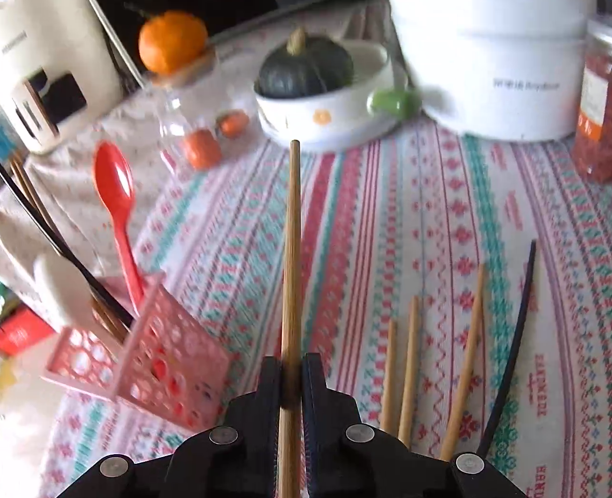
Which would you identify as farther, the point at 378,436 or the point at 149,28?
the point at 149,28

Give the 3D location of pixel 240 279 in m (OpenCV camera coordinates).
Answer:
(-0.055, 0.025, 0.294)

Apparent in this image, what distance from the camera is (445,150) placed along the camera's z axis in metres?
0.32

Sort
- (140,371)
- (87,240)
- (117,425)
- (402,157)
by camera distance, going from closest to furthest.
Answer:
(140,371), (117,425), (402,157), (87,240)

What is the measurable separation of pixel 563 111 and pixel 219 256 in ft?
1.17

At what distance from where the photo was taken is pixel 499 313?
0.21 m

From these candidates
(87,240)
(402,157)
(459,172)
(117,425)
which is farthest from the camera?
(87,240)

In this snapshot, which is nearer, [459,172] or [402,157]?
[459,172]

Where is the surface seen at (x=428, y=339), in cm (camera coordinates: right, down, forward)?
(8.0, 5.8, 21.5)

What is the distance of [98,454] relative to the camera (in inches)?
8.61

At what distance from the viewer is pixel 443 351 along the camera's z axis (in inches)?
8.10

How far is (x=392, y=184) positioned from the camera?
1.022 feet

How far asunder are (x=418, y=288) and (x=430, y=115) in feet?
0.67

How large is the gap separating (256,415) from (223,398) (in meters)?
0.17

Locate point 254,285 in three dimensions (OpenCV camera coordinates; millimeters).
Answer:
(-42, 30, 286)

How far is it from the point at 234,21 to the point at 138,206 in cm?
37.9

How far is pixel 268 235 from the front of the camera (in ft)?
1.03

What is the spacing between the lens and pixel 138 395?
0.519 ft

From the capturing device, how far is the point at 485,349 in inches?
7.77

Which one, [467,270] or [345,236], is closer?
[467,270]

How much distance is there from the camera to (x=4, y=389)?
74.4cm

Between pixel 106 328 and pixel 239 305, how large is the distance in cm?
11.0

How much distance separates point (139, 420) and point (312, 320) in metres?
0.16
